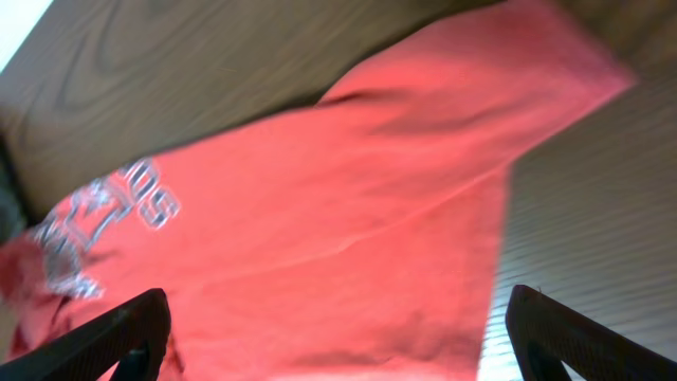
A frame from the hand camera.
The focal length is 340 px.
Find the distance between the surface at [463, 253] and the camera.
Roughly 9.3 inches.

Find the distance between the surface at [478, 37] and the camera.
Roughly 8.5 inches.

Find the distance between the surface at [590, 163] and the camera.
Roughly 7.8 inches.

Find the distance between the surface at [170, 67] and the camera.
Roughly 13.2 inches.

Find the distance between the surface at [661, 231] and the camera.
Roughly 7.5 inches.

